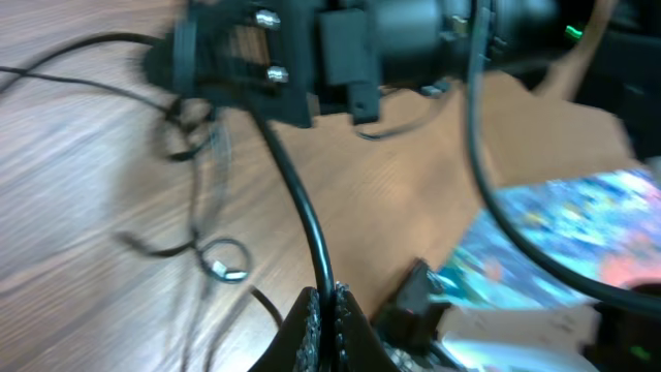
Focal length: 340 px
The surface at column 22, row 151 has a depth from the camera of 35.5 cm.
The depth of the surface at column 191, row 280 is 43.3 cm.
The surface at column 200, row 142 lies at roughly 46.5 cm from the camera.
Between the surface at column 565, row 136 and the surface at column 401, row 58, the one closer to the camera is the surface at column 401, row 58.
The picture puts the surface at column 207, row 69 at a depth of 15.4 cm.
